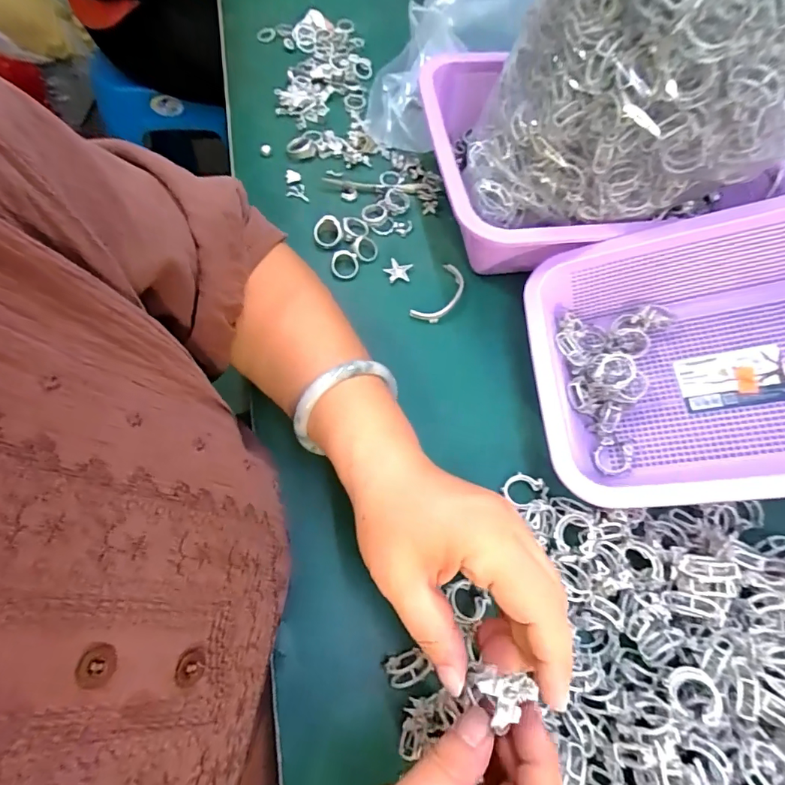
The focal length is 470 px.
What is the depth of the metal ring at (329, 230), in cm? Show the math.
Opposite edges: (328, 214), (328, 249)
Real span: about 3.1 cm
Span in the image = 249 - 214 = 35 px
Distance from the camera = focal length * real span / span in the image = 470 * 3.1 / 35 = 41.6 cm
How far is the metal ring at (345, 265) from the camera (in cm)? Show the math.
Opposite edges: (344, 249), (344, 280)
Real span: about 2.8 cm
Span in the image = 280 - 249 = 31 px
Distance from the camera = focal length * real span / span in the image = 470 * 2.8 / 31 = 42.5 cm
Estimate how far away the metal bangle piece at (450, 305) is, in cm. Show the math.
Opposite edges: (457, 267), (418, 320)
Real span: about 5.7 cm
Span in the image = sqrt((457 - 418)^2 + (320 - 267)^2) = 66 px
Distance from the camera = focal length * real span / span in the image = 470 * 5.7 / 66 = 40.6 cm
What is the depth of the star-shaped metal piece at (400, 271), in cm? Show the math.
Opposite edges: (383, 269), (411, 269)
Real span: about 2.5 cm
Span in the image = 411 - 383 = 28 px
Distance from the camera = focal length * real span / span in the image = 470 * 2.5 / 28 = 42.0 cm
